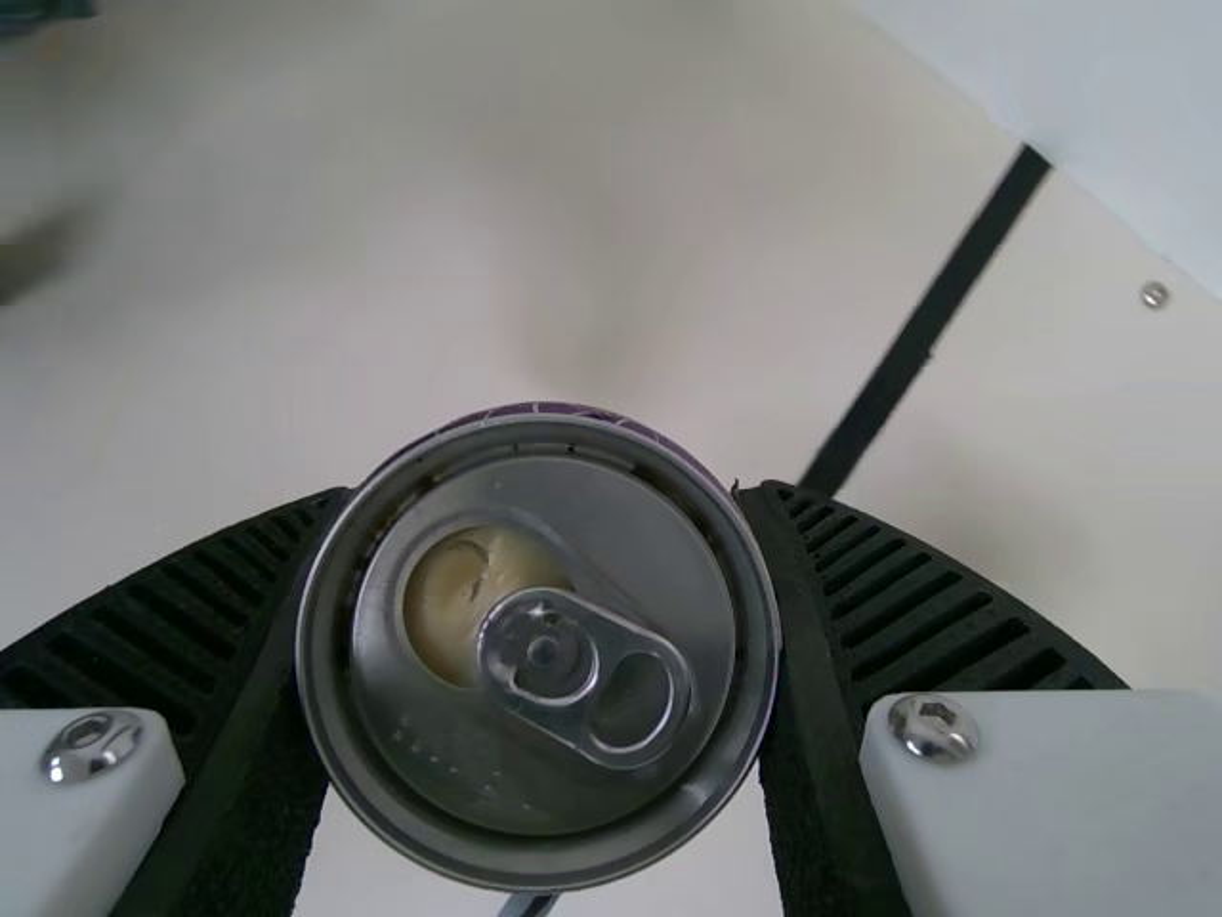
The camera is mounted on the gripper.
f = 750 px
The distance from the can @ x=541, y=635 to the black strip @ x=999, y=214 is 36.5 cm.
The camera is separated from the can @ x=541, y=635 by 8.5 cm.
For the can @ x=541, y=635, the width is 5.5 cm.
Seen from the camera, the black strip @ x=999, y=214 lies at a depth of 36.1 cm.
